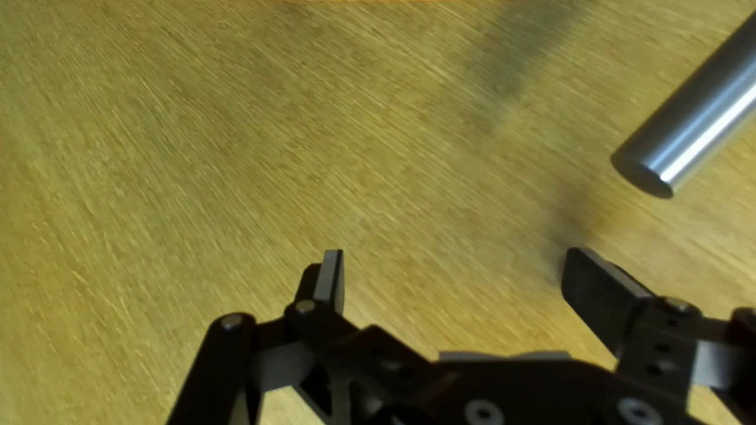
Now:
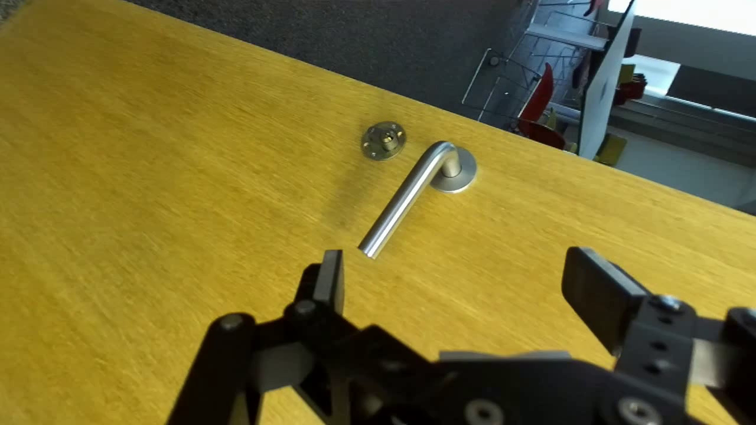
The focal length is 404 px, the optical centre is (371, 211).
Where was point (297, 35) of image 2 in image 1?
out of view
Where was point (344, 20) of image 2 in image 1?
out of view
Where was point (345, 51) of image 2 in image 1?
out of view
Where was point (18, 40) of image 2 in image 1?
out of view
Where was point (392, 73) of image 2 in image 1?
out of view
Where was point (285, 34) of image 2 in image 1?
out of view
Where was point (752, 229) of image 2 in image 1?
out of view
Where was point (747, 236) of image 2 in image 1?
out of view
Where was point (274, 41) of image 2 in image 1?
out of view
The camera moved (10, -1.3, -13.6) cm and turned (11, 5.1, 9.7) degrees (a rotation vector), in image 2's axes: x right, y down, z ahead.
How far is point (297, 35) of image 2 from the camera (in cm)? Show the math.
In image 1: out of view, so can't triangulate
Depth by eye ~ 154.6 cm
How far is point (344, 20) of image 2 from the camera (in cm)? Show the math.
In image 1: out of view, so can't triangulate
Depth by eye ~ 167.4 cm
